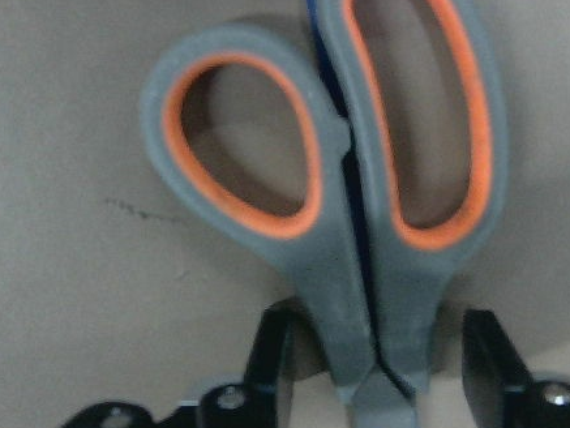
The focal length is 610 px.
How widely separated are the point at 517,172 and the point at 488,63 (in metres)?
0.028

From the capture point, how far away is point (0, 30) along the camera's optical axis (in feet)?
0.448

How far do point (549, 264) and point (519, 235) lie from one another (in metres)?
0.011

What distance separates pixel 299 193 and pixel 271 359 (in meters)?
0.039

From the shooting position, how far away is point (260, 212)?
14.3 cm

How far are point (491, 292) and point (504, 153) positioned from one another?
36mm

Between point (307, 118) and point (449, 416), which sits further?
point (449, 416)

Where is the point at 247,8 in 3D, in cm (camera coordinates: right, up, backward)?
(-0.8, 4.6, -13.5)

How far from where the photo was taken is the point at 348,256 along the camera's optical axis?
0.458ft

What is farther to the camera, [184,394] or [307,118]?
[184,394]

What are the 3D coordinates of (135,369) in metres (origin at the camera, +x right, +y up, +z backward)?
(-0.037, -0.038, -0.155)

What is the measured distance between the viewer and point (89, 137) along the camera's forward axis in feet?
0.466

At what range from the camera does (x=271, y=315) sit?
15.2 centimetres

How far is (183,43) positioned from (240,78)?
15mm

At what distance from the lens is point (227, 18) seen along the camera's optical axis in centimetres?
13.6

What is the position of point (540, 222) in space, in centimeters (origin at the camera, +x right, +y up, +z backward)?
(6.3, -0.2, -14.7)

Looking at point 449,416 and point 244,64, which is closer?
point 244,64

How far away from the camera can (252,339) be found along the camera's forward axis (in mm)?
154

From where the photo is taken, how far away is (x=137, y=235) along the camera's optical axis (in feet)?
0.484

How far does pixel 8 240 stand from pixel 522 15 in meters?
0.130

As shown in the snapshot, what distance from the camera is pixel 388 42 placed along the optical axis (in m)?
0.136
